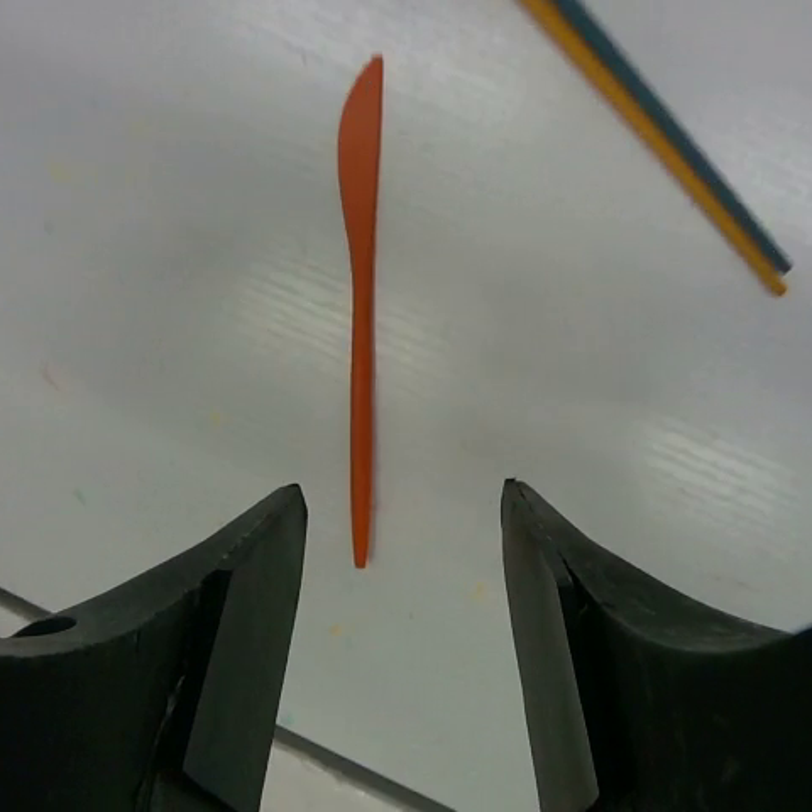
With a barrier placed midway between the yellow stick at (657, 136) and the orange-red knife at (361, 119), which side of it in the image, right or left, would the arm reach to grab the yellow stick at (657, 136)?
right
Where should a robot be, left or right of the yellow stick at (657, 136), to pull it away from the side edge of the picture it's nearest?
left
